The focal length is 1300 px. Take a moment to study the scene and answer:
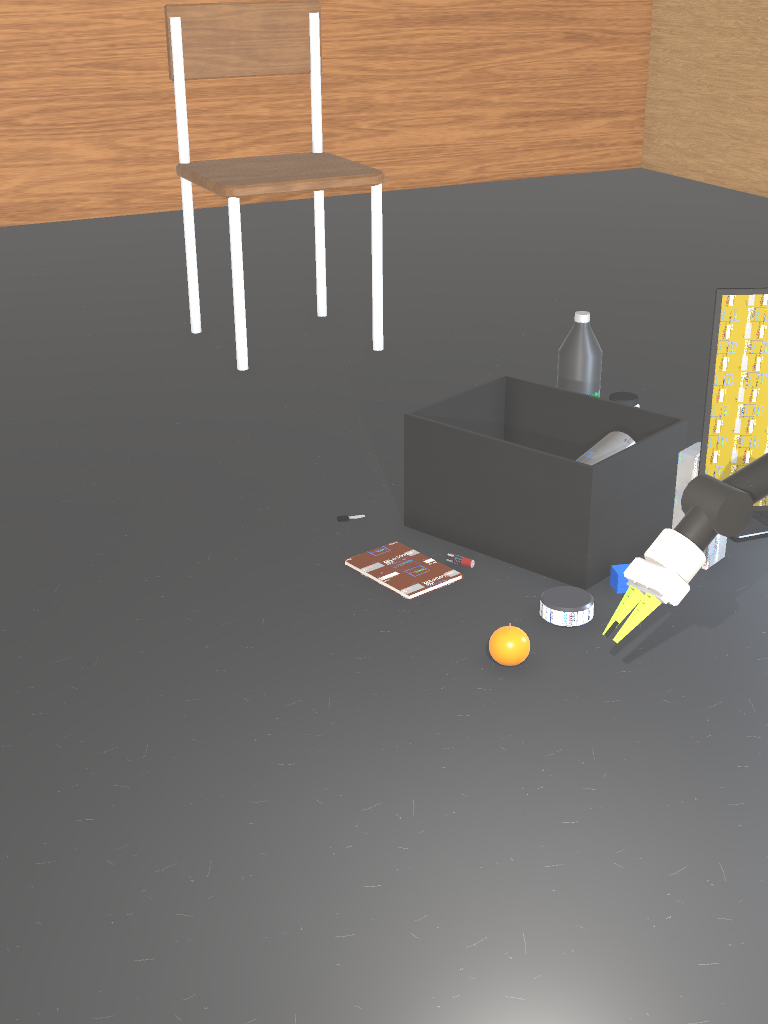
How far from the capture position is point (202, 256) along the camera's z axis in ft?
14.664

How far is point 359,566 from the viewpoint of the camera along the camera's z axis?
7.304 feet

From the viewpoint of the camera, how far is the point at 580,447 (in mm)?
2440

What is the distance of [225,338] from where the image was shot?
3.544 meters

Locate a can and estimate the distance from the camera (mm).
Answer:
(566, 606), 2032 mm

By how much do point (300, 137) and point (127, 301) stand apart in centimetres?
175.2

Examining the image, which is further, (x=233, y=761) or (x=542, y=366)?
(x=542, y=366)

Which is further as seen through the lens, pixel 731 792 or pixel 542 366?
pixel 542 366

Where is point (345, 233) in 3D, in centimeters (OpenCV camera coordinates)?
(-14.3, -103.2, 480.2)

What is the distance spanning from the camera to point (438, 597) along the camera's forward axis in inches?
84.21

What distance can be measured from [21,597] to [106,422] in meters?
0.854

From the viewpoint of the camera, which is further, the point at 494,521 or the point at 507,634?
the point at 494,521

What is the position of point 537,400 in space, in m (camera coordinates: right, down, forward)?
(0.293, -0.213, 2.474)

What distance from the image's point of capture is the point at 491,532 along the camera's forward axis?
225.9cm

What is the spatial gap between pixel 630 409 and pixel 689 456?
0.199 m

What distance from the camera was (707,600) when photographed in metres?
2.122

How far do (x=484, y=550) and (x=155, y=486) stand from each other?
0.711m

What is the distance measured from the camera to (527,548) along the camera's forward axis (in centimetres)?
221.5
